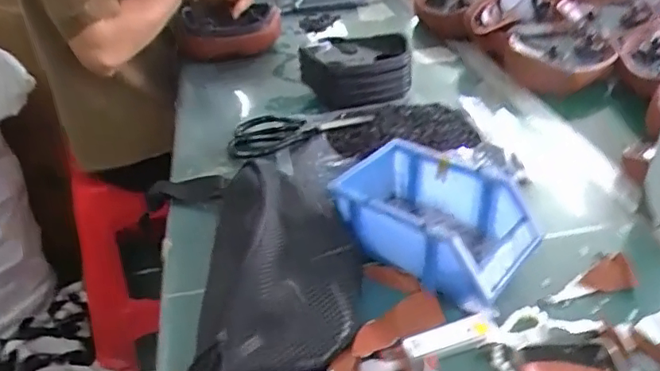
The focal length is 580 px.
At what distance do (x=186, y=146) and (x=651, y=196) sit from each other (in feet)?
2.56

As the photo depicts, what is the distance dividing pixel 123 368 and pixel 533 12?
1231 millimetres

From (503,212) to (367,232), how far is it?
0.13 metres

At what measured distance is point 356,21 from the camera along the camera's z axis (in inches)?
56.12

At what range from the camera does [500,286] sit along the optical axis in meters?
0.51

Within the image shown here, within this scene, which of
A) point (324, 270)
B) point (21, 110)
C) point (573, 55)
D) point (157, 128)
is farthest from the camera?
point (21, 110)

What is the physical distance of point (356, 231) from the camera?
1.815ft

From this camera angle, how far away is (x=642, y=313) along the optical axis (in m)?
0.52

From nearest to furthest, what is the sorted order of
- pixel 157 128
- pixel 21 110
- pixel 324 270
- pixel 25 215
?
pixel 324 270 → pixel 157 128 → pixel 21 110 → pixel 25 215

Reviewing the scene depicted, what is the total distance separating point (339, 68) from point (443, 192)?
0.39 metres

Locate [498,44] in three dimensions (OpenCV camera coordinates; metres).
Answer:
(0.324, -0.272, 1.109)

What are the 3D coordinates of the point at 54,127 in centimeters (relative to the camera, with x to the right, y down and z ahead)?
(-56.6, -11.8, 118.3)

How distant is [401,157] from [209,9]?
0.62 m

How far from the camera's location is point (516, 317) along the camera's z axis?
50.7cm

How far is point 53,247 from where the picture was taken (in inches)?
62.12

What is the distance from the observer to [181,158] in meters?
1.10

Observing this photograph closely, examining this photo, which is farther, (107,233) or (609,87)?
(107,233)

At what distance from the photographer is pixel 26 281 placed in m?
1.52

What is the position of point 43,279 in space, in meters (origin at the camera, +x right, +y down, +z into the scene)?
(-0.757, 0.247, 1.520)

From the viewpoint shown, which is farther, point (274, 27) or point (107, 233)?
point (107, 233)

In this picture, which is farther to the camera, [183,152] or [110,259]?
[110,259]

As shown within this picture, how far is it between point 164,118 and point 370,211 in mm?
644

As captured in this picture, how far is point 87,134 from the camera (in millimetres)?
1124
